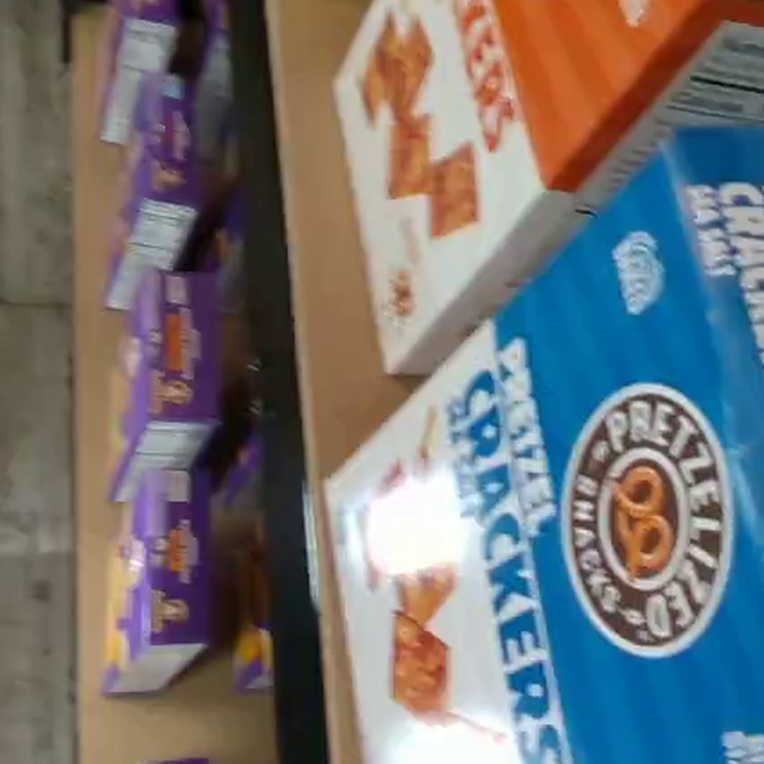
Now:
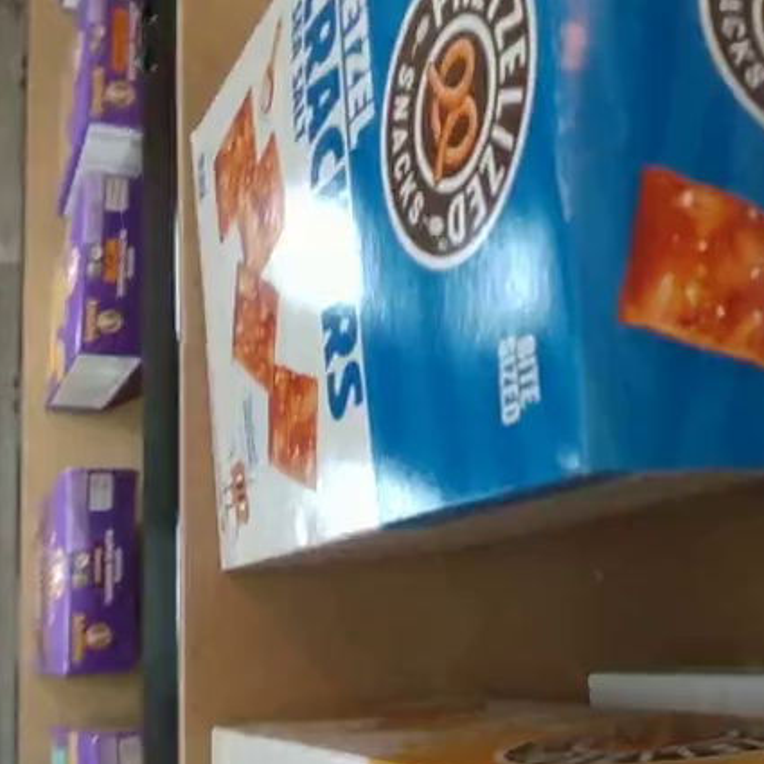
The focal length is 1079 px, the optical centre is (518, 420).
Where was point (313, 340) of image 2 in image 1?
[497, 697]
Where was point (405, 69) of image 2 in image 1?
[584, 479]
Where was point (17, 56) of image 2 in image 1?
[61, 356]
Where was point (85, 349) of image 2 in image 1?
[153, 641]
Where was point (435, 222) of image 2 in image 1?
[633, 614]
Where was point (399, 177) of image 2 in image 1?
[587, 568]
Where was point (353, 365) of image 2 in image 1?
[549, 729]
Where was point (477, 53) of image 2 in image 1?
[663, 481]
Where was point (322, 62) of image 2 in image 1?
[488, 455]
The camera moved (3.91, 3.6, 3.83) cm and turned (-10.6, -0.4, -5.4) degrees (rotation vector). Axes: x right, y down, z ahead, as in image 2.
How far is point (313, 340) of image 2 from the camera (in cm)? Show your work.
Same point in image 1: (497, 697)
Lens distortion: small
Corrected for the turn = (497, 697) rotated by (10.6, 0.4, 5.4) degrees = (489, 489)
Disparity in x = 489 - 313 = 176 px
Pixels from centre = 489 - 518 = -29 px
Depth = (focal length × move right - pixels from centre × move ahead) / disparity = (1079 × 3.91 - (-29) × 3.83) / 176 = (4218.89 - (-111.07)) / 176 = 4329.96 / 176 = 24.6 cm
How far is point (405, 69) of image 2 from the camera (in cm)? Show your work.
Same point in image 1: (584, 479)
Lens distortion: small
Corrected for the turn = (584, 479) rotated by (10.6, 0.4, 5.4) degrees = (596, 285)
Disparity in y = 285 - 69 = 216 px
Pixels from centre = 285 - 420 = -135 px
Depth = (focal length × move down - pixels from centre × move ahead) / disparity = (1079 × 3.6 - (-135) × 3.83) / 216 = (3884.4 - (-517.05)) / 216 = 4401.45 / 216 = 20.4 cm
